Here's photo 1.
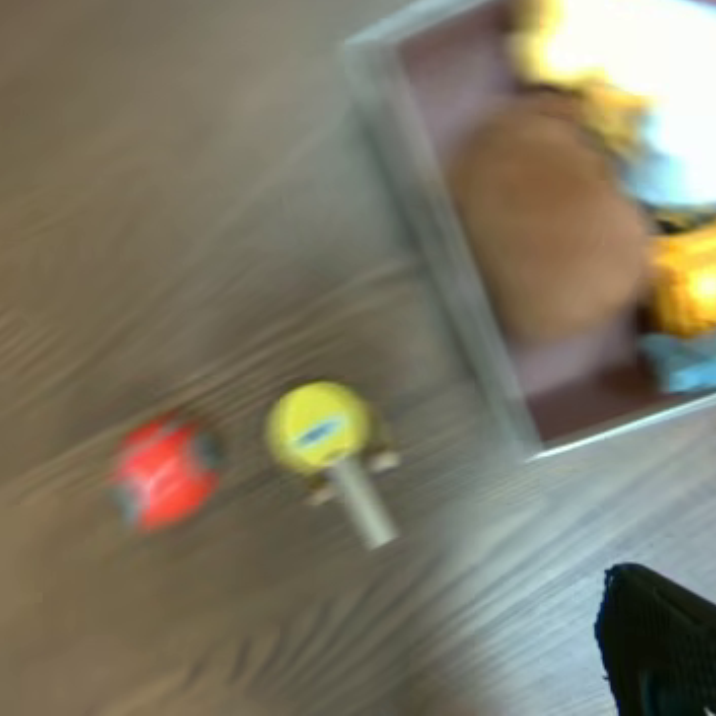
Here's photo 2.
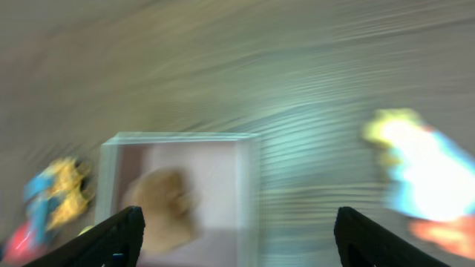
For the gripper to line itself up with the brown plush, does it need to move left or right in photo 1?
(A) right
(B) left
A
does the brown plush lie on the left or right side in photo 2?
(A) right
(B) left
B
